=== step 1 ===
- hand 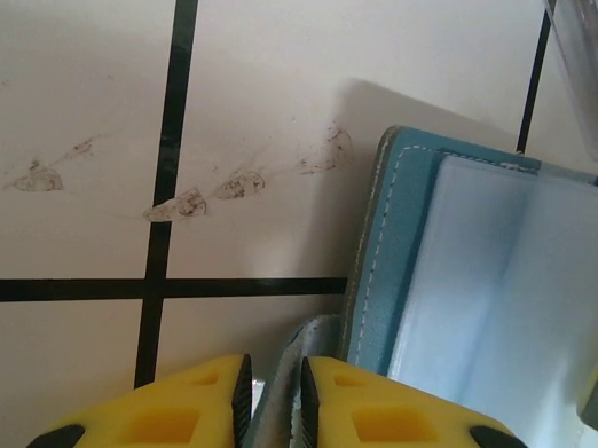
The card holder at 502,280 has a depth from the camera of 11.9 cm.
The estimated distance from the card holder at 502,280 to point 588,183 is 4.1 cm.
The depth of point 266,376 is 10.2 cm.
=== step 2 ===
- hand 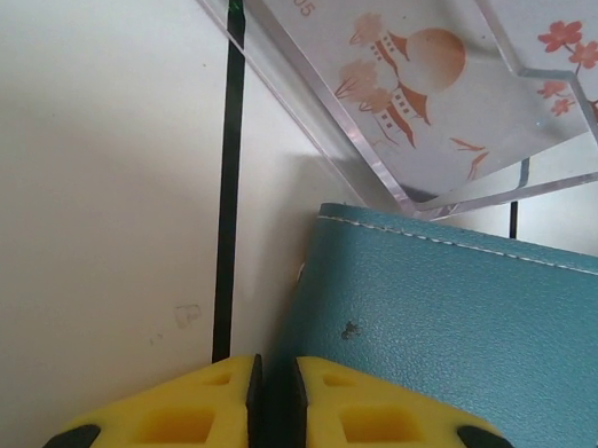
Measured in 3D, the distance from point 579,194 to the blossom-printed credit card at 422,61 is 11.5 cm.
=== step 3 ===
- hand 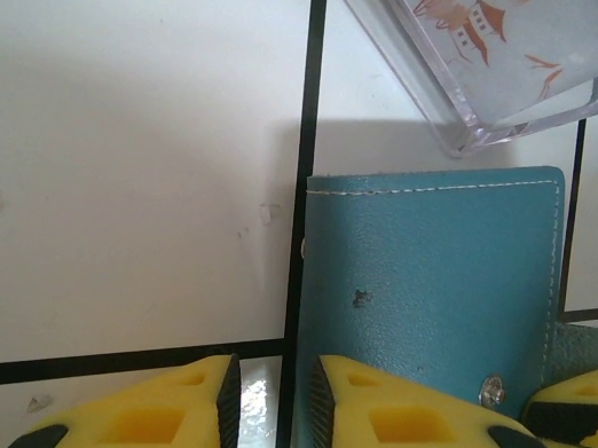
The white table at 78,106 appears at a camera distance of 7.6 cm.
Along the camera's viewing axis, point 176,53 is 8.3 cm out.
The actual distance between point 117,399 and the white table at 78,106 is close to 4.9 cm.
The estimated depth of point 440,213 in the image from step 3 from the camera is 9.6 cm.
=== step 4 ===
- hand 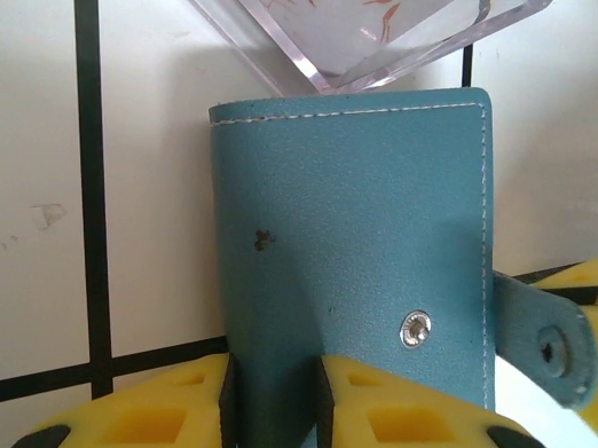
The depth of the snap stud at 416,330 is 10.3 cm.
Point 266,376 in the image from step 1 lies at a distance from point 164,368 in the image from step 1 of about 2.4 cm.
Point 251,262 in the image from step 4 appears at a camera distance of 8.1 cm.
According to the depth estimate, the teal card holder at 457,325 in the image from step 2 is 9.6 cm from the camera.
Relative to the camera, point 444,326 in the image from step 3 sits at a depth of 10.0 cm.
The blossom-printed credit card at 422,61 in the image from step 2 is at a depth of 8.6 cm.
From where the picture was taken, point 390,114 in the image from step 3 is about 10.9 cm away.
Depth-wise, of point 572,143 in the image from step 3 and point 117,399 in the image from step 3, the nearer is point 117,399 in the image from step 3.
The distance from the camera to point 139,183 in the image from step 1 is 8.0 cm.
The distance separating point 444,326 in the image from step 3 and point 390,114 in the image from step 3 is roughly 5.0 cm.
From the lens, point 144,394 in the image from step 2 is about 7.2 cm away.
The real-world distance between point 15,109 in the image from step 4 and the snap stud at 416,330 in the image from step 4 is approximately 8.9 cm.
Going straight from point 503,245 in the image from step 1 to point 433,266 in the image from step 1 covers 2.5 cm.
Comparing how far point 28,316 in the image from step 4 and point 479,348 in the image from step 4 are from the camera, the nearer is point 28,316 in the image from step 4.
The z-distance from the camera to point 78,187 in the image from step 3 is 7.8 cm.
